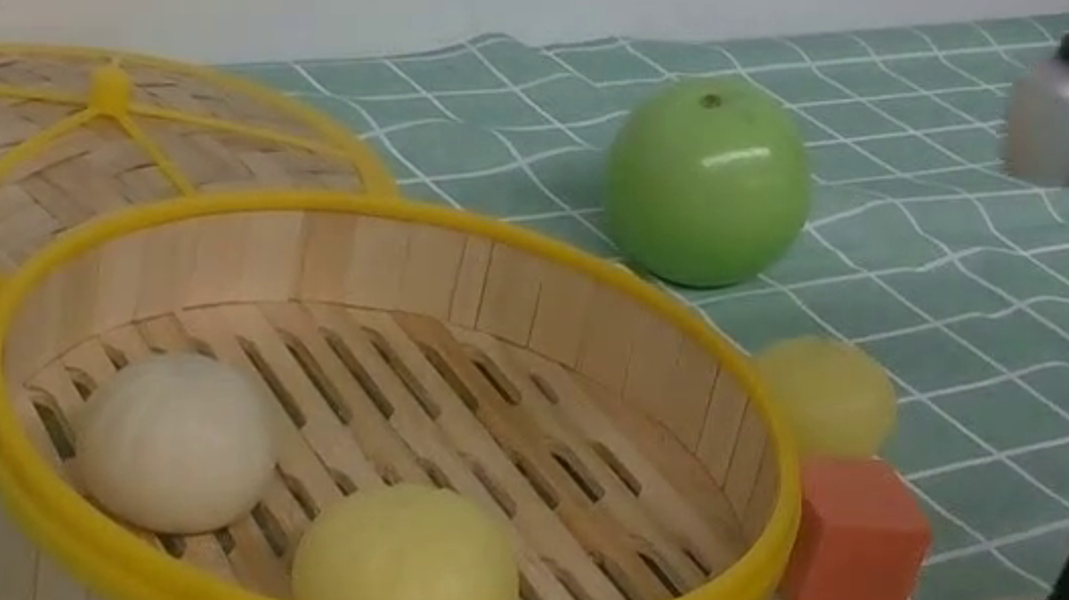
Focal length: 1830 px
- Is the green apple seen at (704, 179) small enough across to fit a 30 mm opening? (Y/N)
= N
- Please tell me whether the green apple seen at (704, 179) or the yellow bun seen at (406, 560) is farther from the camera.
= green apple
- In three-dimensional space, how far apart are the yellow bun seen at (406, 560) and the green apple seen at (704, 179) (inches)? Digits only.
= 11.3
